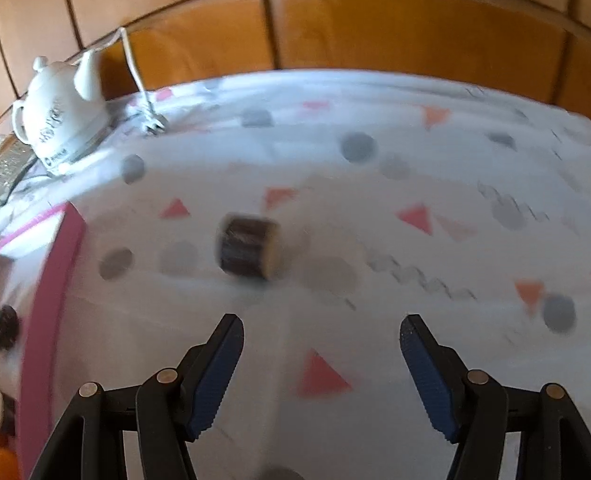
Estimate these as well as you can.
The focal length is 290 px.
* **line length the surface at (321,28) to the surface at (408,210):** 25.8 cm
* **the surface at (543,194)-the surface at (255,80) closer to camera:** the surface at (543,194)
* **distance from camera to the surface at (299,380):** 12.9 cm
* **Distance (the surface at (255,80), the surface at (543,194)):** 34.9 cm
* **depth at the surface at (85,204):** 24.9 cm
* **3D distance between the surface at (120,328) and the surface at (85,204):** 17.3 cm
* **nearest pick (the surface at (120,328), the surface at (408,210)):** the surface at (120,328)
